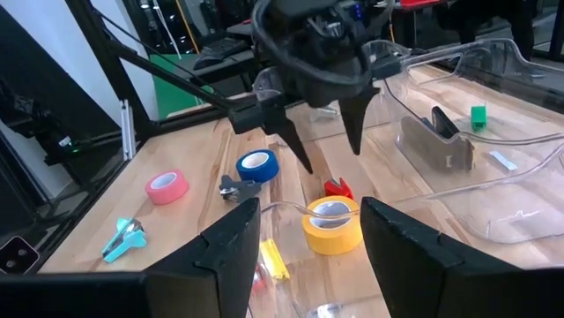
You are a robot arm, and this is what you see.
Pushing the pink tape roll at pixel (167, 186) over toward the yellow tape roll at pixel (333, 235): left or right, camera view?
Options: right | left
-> right
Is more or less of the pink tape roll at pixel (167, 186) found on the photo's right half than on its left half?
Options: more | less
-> less
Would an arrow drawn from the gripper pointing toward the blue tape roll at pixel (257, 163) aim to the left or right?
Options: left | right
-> left
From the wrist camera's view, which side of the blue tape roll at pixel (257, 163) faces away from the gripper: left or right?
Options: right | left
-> left
